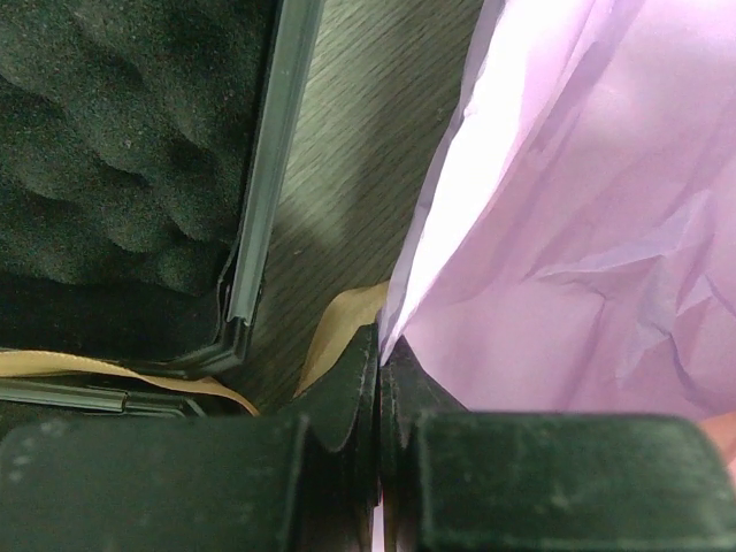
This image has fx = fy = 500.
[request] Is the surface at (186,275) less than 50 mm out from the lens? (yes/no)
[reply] No
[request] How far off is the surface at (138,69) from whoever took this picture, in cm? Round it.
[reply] 9
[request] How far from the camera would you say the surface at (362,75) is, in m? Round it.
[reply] 0.18
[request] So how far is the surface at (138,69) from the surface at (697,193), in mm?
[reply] 185
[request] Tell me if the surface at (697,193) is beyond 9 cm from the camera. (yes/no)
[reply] Yes
